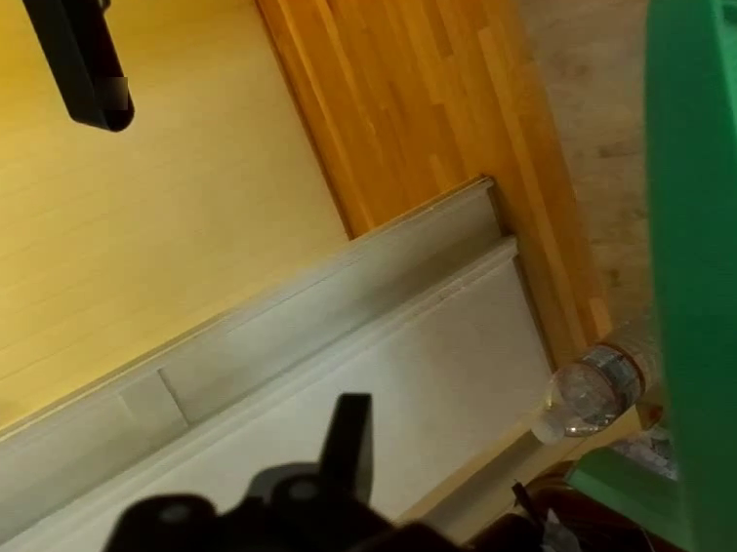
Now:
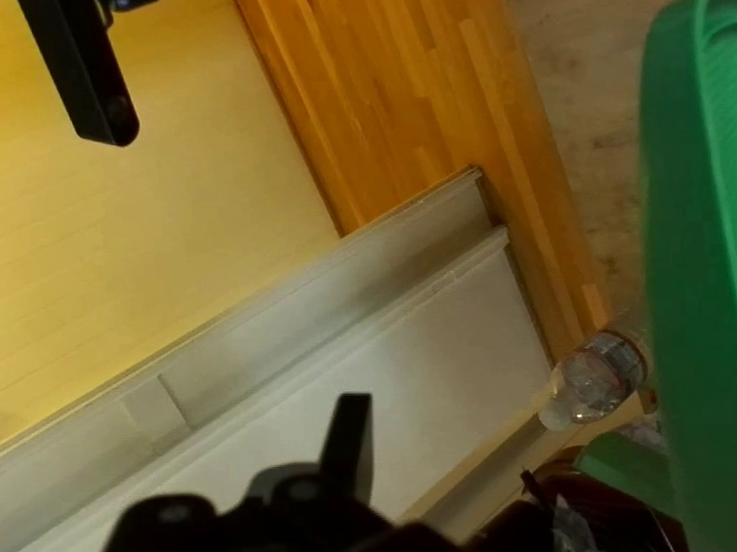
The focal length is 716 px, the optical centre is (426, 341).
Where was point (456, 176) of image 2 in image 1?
[467, 184]
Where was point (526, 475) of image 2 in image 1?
[518, 488]
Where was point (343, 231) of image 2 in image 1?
[352, 235]
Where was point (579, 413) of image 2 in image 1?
[573, 426]
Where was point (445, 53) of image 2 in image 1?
[462, 60]
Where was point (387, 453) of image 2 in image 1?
[385, 459]
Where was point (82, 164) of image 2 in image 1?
[95, 156]
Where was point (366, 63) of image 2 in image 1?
[383, 68]
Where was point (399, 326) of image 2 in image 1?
[404, 331]
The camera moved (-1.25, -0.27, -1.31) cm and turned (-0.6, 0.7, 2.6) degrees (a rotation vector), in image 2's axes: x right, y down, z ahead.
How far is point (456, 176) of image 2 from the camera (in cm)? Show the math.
Same point in image 1: (467, 184)
Lens distortion: small
With the camera's turn undone = (467, 184) rotated by (0.6, -0.7, -2.6) degrees = (451, 175)
Parallax in x = 451 − 456 = -5 px, too small to triangulate
Estimated depth ≈ 228.6 cm
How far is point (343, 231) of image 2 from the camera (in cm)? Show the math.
Same point in image 1: (352, 235)
Lens distortion: small
With the camera's turn undone = (352, 235) rotated by (0.6, -0.7, -2.6) degrees = (338, 231)
Parallax in x = 338 − 343 = -5 px, too small to triangulate
Estimated depth ≈ 310.7 cm
